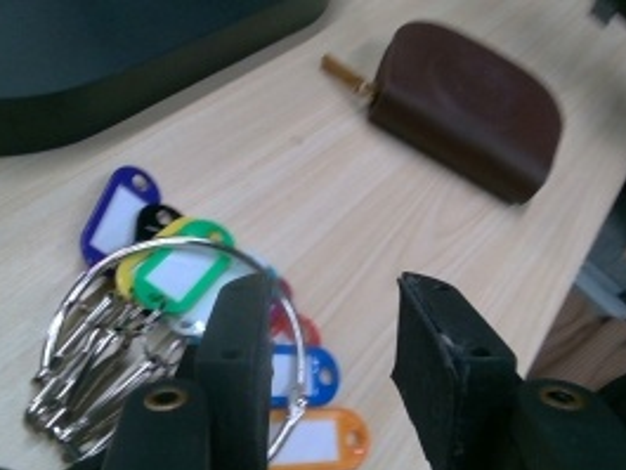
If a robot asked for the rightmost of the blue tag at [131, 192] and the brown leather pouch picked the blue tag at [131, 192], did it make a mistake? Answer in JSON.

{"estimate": "yes"}

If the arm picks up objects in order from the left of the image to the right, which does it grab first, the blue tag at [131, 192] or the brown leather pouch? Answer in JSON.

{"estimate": "the blue tag"}

